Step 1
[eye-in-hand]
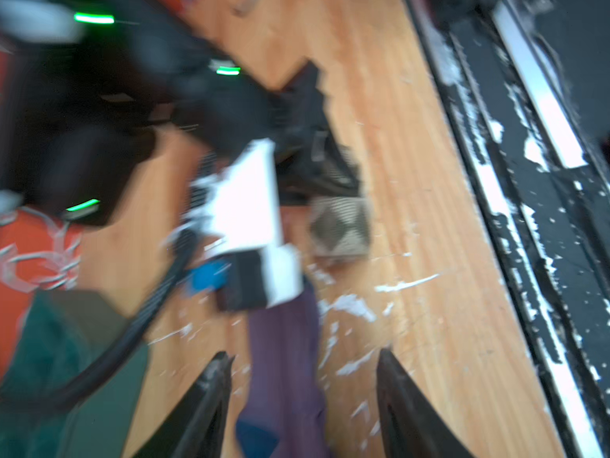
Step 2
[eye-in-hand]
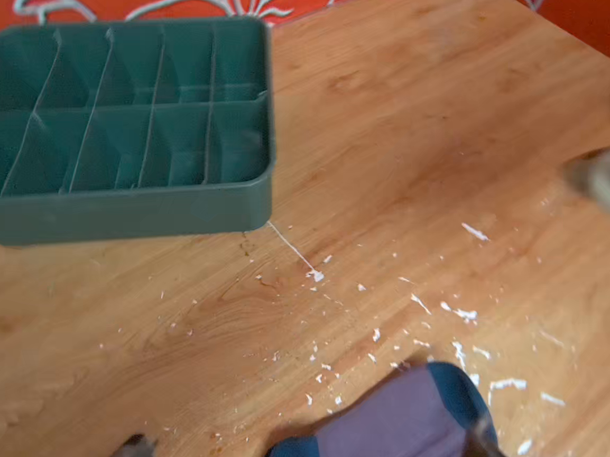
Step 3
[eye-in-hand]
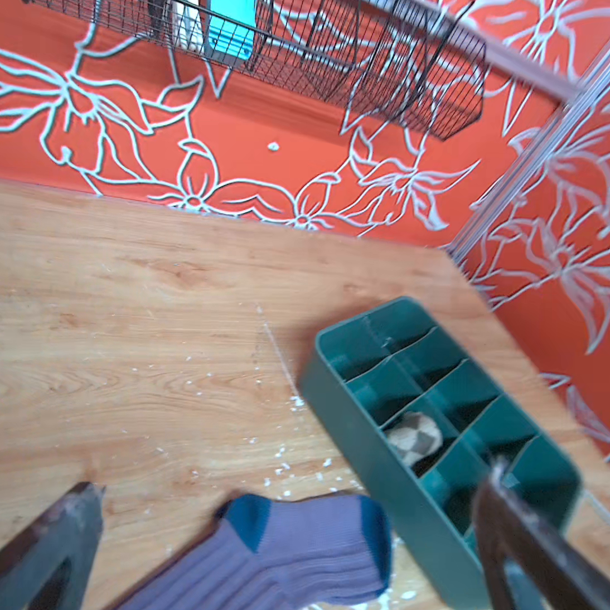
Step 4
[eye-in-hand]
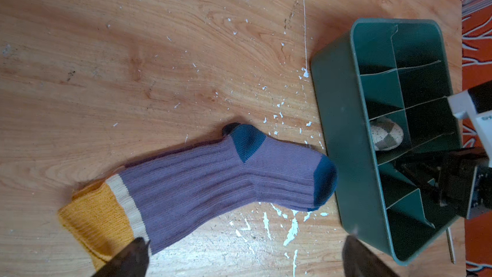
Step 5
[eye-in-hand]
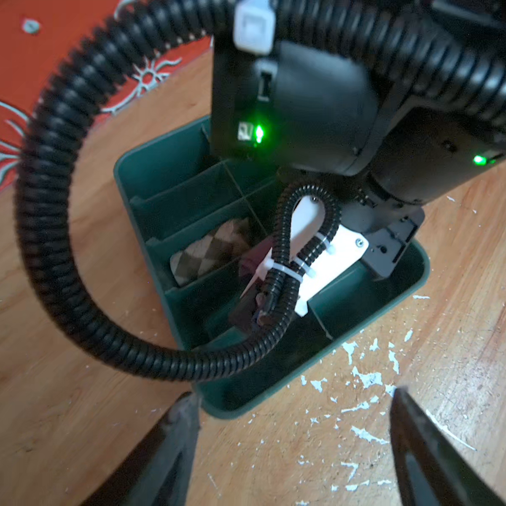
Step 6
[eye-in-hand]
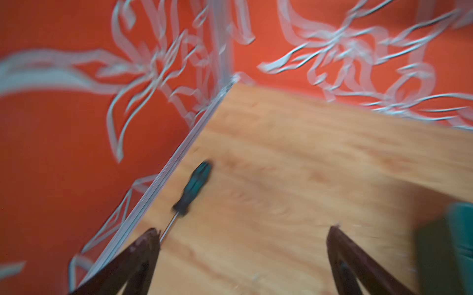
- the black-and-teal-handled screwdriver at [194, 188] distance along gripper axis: 7.2 in
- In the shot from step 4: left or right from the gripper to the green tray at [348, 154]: right
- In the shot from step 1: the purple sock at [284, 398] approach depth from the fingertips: 3.3 in
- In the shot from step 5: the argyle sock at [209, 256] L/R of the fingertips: left
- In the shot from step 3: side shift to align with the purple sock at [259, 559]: left: 0.7 in
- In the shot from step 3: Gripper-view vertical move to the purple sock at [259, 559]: down
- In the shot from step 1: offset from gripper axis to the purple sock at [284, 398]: left: 0.4 in / down: 6.4 in
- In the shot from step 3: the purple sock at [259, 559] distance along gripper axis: 5.5 in
